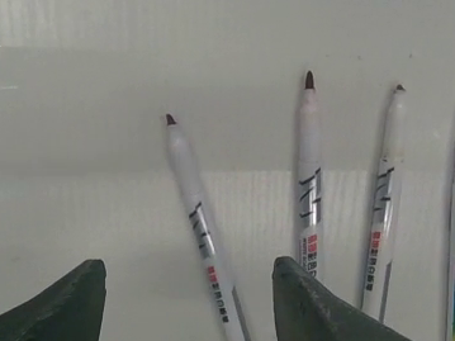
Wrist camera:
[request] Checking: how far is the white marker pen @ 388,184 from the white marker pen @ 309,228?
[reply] 3.8 cm
